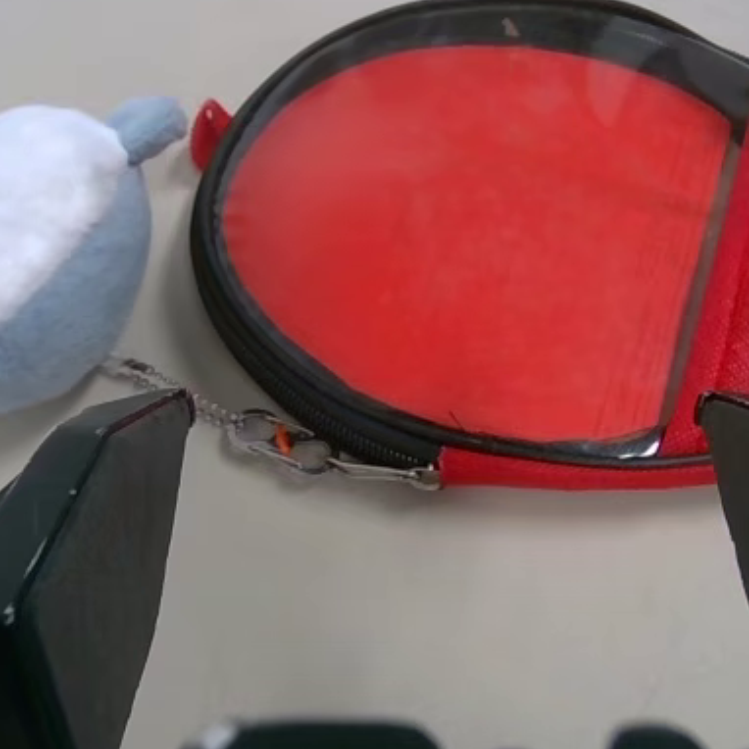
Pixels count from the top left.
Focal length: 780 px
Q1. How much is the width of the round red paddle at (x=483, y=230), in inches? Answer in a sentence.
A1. The real-world width of the round red paddle at (x=483, y=230) is close to 5.4 inches.

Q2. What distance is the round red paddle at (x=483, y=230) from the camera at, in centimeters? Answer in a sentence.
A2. The round red paddle at (x=483, y=230) is at a depth of 23.1 centimeters.

